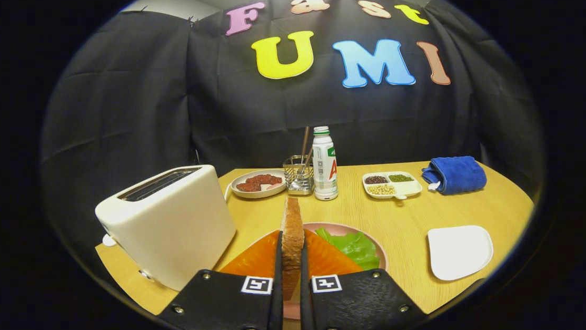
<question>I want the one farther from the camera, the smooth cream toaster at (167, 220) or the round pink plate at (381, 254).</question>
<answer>the round pink plate</answer>
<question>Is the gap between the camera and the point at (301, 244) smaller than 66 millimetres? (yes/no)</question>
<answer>no</answer>
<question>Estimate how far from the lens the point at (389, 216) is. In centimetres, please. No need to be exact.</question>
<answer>31 centimetres</answer>
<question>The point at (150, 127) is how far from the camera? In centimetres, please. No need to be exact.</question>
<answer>59 centimetres</answer>
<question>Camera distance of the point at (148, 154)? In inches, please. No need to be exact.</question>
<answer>23 inches</answer>
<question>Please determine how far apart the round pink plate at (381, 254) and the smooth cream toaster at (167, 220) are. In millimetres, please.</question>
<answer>284 millimetres</answer>
